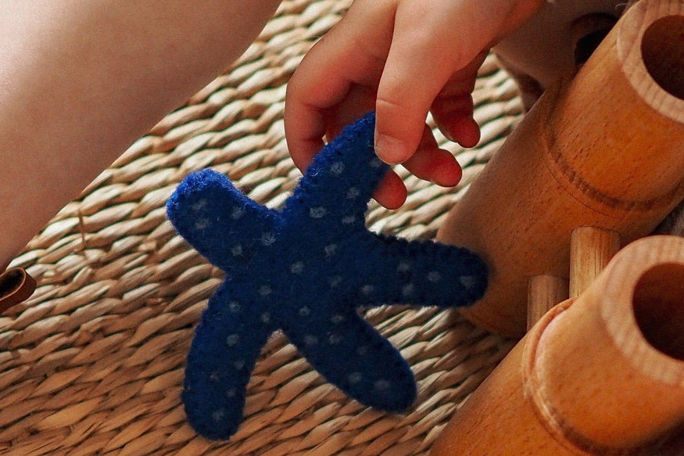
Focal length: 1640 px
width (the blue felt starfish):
73 mm
